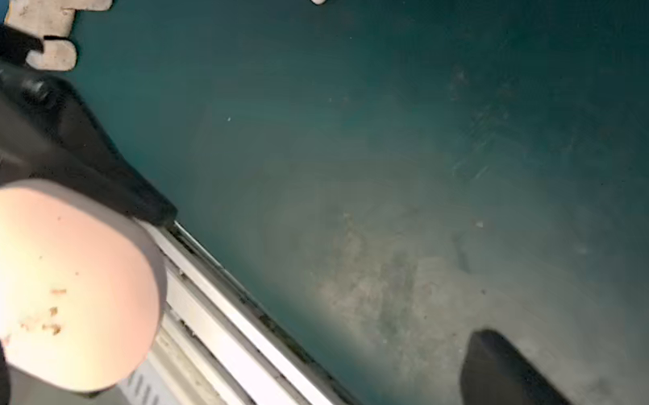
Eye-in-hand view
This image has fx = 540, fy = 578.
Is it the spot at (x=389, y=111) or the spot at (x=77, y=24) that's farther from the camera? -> the spot at (x=77, y=24)
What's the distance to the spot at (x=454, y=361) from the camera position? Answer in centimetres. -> roughly 34.6 centimetres
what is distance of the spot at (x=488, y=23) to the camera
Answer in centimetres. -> roughly 32.3 centimetres
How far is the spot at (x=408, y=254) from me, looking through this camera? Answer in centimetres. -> roughly 35.6 centimetres
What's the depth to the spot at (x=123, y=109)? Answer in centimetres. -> roughly 50.0 centimetres
